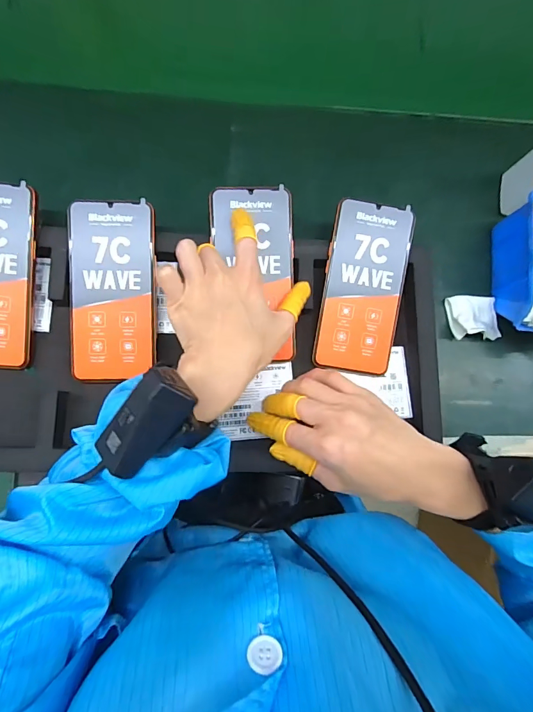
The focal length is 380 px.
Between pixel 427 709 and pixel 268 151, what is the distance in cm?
45.8

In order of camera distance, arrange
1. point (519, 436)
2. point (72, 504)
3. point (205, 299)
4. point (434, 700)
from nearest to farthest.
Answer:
point (434, 700) < point (72, 504) < point (205, 299) < point (519, 436)

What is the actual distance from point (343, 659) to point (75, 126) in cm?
54.7

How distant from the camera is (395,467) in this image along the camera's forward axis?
0.270 meters

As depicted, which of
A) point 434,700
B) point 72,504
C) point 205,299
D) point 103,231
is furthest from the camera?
point 103,231

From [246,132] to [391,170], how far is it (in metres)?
0.165

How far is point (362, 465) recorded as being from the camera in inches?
10.76

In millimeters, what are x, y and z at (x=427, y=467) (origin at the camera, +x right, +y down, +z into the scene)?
(116, 80, 273)

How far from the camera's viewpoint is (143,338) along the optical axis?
349mm

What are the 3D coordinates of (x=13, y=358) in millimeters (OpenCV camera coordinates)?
(-227, 2, 341)

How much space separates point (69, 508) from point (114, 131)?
407mm

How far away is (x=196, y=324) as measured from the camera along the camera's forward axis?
11.43 inches

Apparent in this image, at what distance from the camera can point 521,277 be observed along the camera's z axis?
14.39 inches

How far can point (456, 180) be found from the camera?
418mm

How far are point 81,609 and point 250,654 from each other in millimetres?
115

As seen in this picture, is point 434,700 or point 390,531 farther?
point 390,531

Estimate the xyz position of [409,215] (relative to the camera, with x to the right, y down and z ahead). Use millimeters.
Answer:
(135, -133, 359)

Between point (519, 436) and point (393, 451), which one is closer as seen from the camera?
point (393, 451)

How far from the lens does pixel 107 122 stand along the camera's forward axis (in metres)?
0.441

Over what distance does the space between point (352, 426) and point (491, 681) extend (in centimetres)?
15.6

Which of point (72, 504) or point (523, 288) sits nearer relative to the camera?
point (72, 504)

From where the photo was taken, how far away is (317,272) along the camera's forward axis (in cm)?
36.4

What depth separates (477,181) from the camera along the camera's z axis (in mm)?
419
